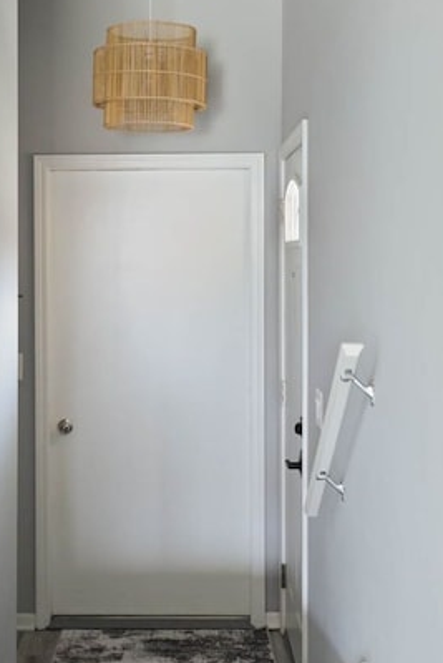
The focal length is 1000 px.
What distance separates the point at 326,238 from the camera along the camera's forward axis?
2.91m

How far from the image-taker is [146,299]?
4.22 meters

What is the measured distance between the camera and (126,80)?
3.57 metres

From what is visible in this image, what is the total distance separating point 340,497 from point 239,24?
229 cm

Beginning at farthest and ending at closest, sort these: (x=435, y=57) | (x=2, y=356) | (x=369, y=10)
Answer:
(x=2, y=356)
(x=369, y=10)
(x=435, y=57)

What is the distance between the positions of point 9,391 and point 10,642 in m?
0.79

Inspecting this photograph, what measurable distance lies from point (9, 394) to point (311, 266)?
104 centimetres

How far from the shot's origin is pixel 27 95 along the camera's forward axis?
13.6ft

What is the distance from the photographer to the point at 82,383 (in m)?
4.23

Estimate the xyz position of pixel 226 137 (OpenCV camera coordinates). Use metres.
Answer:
(0.02, -0.83, 4.18)

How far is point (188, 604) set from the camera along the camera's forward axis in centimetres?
431

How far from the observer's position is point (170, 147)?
417 centimetres

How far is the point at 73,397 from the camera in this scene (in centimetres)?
423

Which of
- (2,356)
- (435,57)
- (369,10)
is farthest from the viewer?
(2,356)

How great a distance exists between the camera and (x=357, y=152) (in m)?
2.31

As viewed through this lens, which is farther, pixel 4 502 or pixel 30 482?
pixel 30 482

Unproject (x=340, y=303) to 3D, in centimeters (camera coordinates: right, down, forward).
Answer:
(31, -8, 263)

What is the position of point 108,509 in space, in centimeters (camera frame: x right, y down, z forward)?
(-48, 74, 428)

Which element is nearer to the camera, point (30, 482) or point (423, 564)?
point (423, 564)

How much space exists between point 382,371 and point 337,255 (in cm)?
70

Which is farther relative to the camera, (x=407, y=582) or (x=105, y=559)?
(x=105, y=559)

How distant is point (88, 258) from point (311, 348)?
1.30 m

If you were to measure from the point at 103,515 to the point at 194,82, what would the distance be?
6.08 ft
